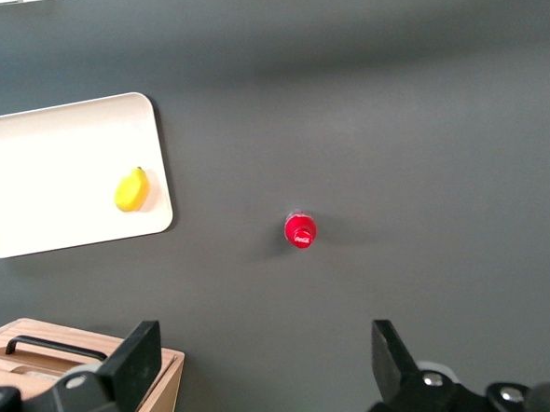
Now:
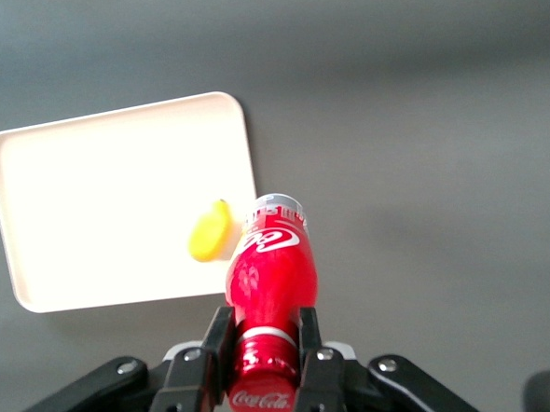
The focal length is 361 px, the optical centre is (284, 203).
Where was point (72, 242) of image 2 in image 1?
[27, 203]
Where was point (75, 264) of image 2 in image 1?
[29, 219]
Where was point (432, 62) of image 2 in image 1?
[279, 73]
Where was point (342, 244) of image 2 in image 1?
[224, 197]
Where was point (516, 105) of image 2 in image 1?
[334, 101]
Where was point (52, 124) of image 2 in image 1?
[11, 115]
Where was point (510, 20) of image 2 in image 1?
[327, 46]
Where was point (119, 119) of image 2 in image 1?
[63, 112]
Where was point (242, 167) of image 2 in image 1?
[153, 144]
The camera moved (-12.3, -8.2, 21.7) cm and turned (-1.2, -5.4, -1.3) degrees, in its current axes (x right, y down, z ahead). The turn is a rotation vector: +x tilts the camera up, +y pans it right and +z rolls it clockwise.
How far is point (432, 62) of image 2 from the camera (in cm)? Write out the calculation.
Match in image 1: (279, 73)
Lens distortion: small
With the camera's turn undone = (279, 73) rotated by (1.2, 5.4, 1.3) degrees = (316, 64)
Shift in x = 316 − 432 = -116 px
Pixels from centre = 316 − 284 = 32 px
Depth = (focal length × move right − pixels from centre × move ahead) ÷ shift = (361 × (-12.3) − 32 × 21.7) ÷ (-116) = (-4440.3 − 694.4) ÷ (-116) = -5134.7 ÷ (-116) = 44.3 cm
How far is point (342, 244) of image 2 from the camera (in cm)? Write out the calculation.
Match in image 1: (224, 197)
Lens distortion: small
With the camera's turn undone = (224, 197) rotated by (1.2, 5.4, 1.3) degrees = (259, 189)
Shift in x = 259 − 342 = -83 px
Pixels from centre = 259 − 284 = -25 px
Depth = (focal length × move right − pixels from centre × move ahead) ÷ shift = (361 × (-12.3) − (-25) × 21.7) ÷ (-83) = (-4440.3 − (-542.5)) ÷ (-83) = -3897.8 ÷ (-83) = 47.0 cm
